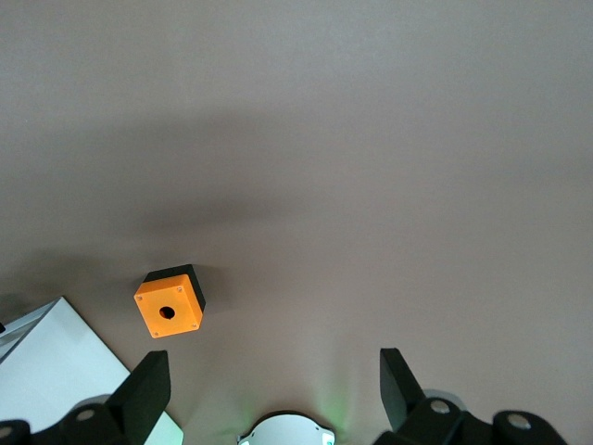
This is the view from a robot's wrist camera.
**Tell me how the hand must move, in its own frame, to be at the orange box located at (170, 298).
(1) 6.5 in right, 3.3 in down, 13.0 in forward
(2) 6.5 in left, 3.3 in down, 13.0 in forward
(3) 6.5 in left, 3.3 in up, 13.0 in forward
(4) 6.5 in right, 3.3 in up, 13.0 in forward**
(2) 6.5 in left, 3.3 in down, 13.0 in forward

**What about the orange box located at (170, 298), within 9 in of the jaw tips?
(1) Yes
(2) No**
(2) No

